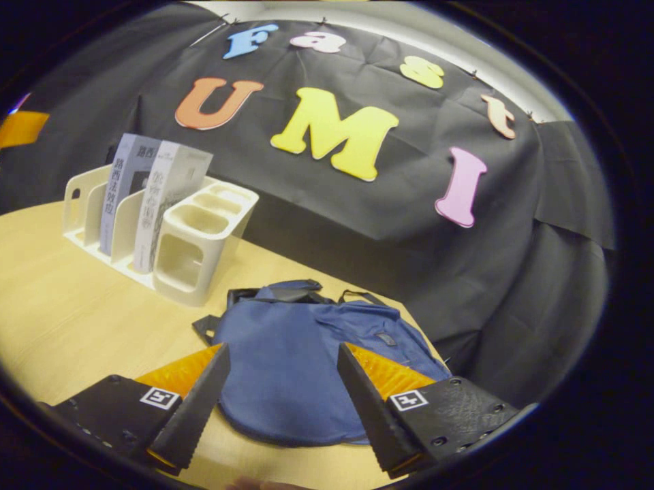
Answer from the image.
What's the camera's distance to the closed schoolbag seen at [293, 368] in meters? Answer in JSON.
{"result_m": 0.218}
Find the distance between the point at [425, 227] and the camera. In meters, please. Answer in JSON.
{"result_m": 0.687}
Is the distance from the camera to the point at [201, 128] smaller than the distance from the camera to the point at [153, 263]? Answer in JSON.
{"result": false}
what is distance of the point at [268, 401] to the camera
In meters, please. Answer in JSON.
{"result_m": 0.160}
Estimate the distance that separates the point at [378, 248] and the closed schoolbag seen at [293, 368]. In meters, please. Answer in JSON.
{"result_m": 0.551}
What's the z-distance of the point at [312, 356] from the camera in meters? Answer in JSON.
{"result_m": 0.249}
Distance, the point at [153, 263] to the point at [268, 401] in meters? Answer in JSON.
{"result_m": 0.325}
Is the point at [378, 248] at a shallower depth than the point at [314, 334]? Answer in JSON.
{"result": false}
